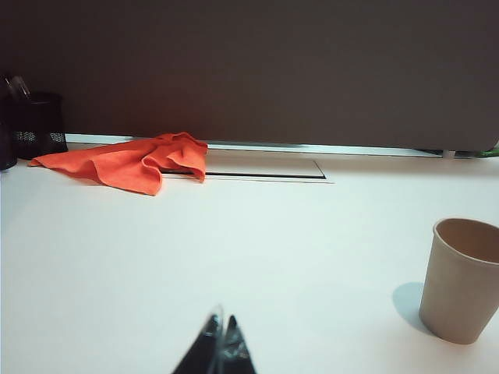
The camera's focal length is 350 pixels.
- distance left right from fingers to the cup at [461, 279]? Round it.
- For the cup at [461, 279]: 0.17 m to the right.
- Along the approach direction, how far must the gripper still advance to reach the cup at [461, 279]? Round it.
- Roughly 0.15 m ahead of the tips.
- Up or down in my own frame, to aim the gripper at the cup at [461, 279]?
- In the gripper's own frame, the vertical direction toward the cup at [461, 279] is down.
